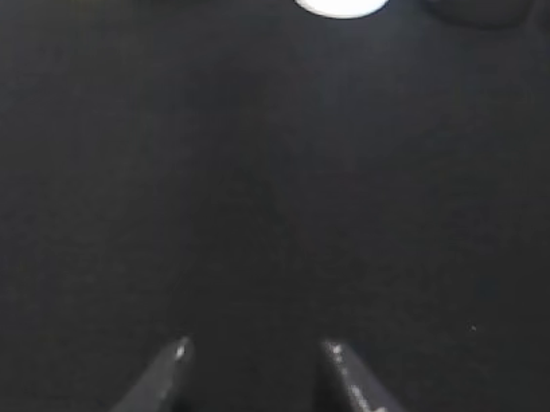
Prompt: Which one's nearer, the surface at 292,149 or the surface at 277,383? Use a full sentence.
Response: Comparing how far the surface at 292,149 and the surface at 277,383 are from the camera, the nearer is the surface at 277,383.

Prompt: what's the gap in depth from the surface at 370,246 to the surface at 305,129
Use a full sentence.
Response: Measured from the camera, the surface at 305,129 sits behind the surface at 370,246 by 71 mm.

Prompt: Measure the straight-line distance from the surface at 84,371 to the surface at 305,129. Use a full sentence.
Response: The segment joining the surface at 84,371 and the surface at 305,129 has a length of 212 mm.

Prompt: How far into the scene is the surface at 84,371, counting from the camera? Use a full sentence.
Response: The camera is separated from the surface at 84,371 by 306 mm.

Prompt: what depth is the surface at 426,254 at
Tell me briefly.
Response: The camera depth at the surface at 426,254 is 362 mm.

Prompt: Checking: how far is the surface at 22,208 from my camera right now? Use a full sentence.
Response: The estimated depth of the surface at 22,208 from the camera is 380 mm.

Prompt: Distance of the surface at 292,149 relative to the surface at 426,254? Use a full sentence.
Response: The surface at 426,254 and the surface at 292,149 are 111 mm apart.

